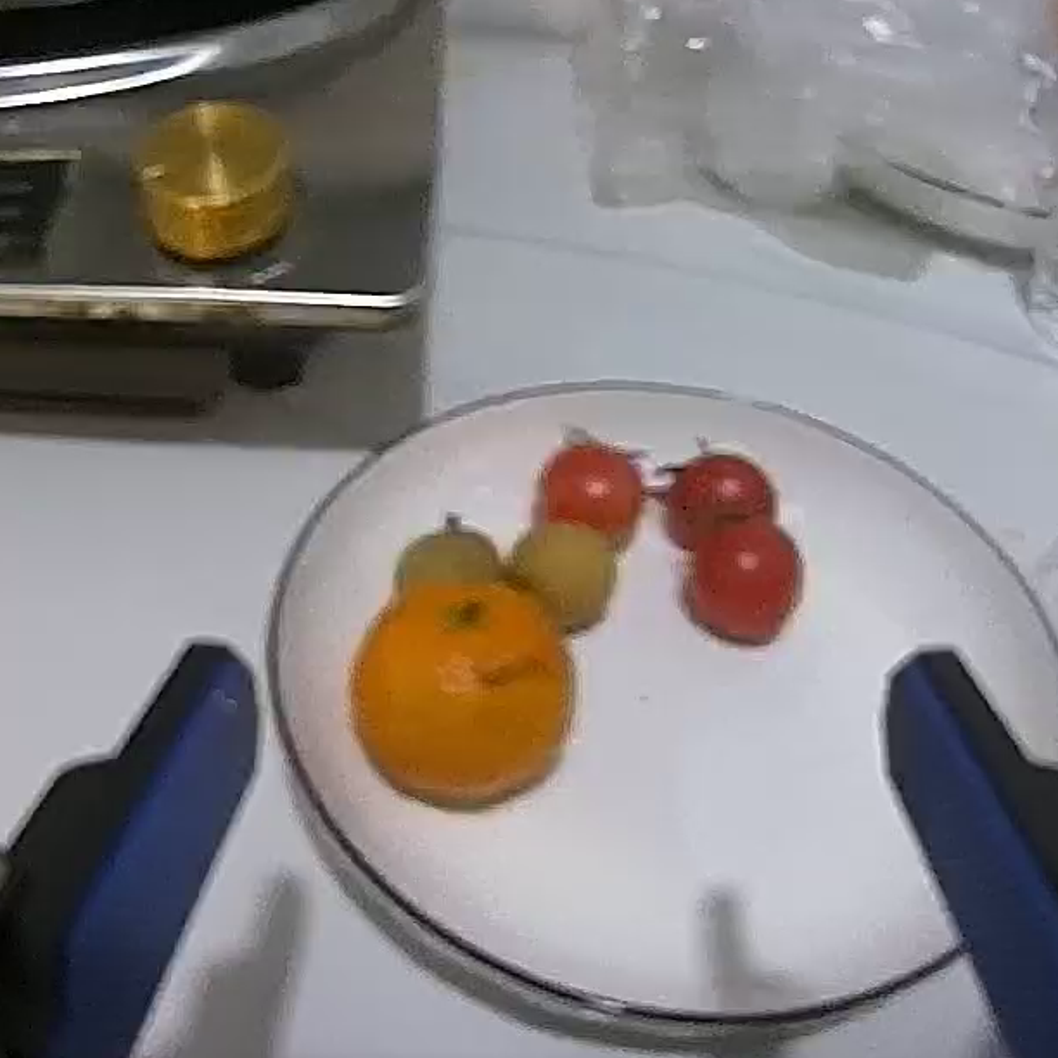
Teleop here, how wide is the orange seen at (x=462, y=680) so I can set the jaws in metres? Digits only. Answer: 0.042
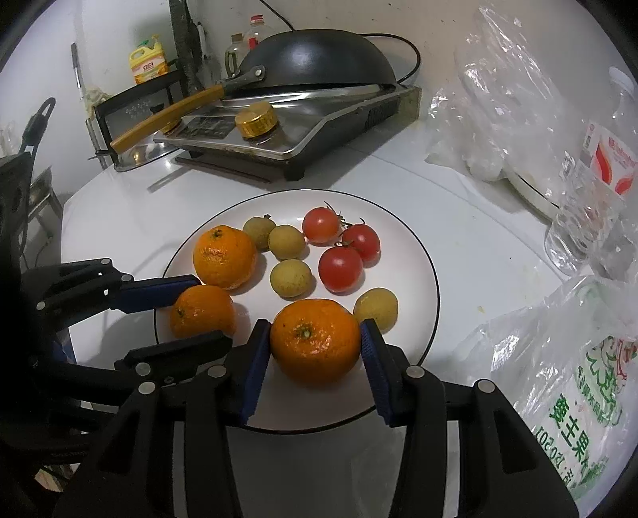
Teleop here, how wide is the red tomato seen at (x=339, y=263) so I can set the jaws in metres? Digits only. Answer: 0.027
